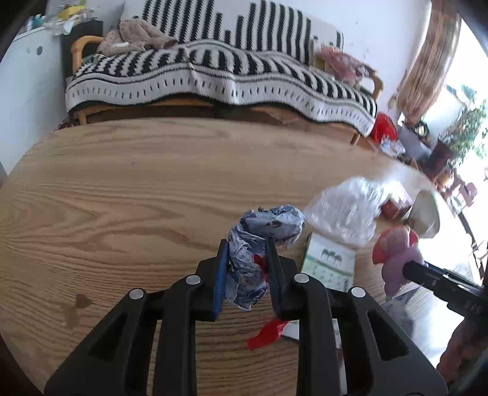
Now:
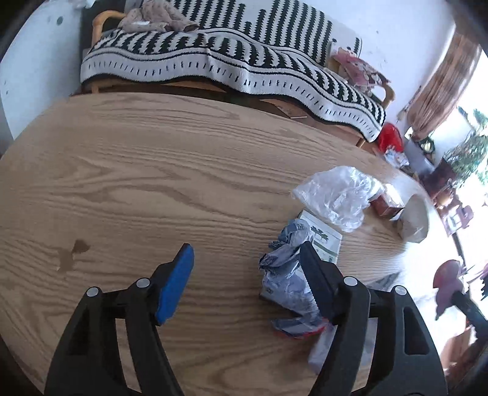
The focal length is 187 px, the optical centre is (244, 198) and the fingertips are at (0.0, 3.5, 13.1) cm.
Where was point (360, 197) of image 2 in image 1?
[371, 208]
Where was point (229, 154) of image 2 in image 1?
[224, 180]
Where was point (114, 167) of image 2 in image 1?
[103, 209]
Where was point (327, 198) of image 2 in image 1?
[338, 215]
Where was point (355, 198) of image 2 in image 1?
[366, 210]
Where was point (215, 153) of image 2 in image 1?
[209, 180]
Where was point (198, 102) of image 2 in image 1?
[183, 123]
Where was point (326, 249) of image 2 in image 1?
[341, 271]
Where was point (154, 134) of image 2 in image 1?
[141, 167]
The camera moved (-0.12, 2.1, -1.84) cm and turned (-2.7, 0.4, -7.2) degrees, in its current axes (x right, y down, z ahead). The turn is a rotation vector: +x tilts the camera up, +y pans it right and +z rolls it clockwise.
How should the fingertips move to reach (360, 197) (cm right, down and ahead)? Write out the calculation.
In image 1: (371, 208)
Lens distortion: too large to triangulate
Depth by eye ~ 19.4 cm
Right of the camera ~ 13.9 cm
Down from the camera ~ -0.1 cm
Offset = (right, down, depth) - fingertips = (13.9, -0.1, 19.4) - (0.0, 3.5, 13.1) = (13.9, -3.6, 6.3) cm
Between the fingers? no
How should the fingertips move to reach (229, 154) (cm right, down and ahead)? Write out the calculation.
In image 1: (224, 180)
Lens distortion: small
Without the rotation = (224, 180) rotated by (2.7, -0.4, 7.2) degrees = (226, 169)
Disparity in y = 169 - 154 = 15 px
Pixels from centre = 169 - 198 = -29 px
Depth = (focal length * move down - pixels from centre * move ahead) / disparity = (187 * 2.1 - (-29) * (-1.84)) / 15 = (392.7 - 53.36) / 15 = 339.34 / 15 = 22.6 cm
Right of the camera = (x - centre x) * depth / focal length = (229 - 244) * 22.6 / 187 = -1.8 cm
Down from the camera = (y - centre y) * depth / focal length = (154 - 198) * 22.6 / 187 = -5.3 cm
Offset = (right, down, depth) - fingertips = (-1.8, -5.3, 22.6) - (0.0, 3.5, 13.1) = (-1.8, -8.8, 9.5) cm
Between the fingers? no
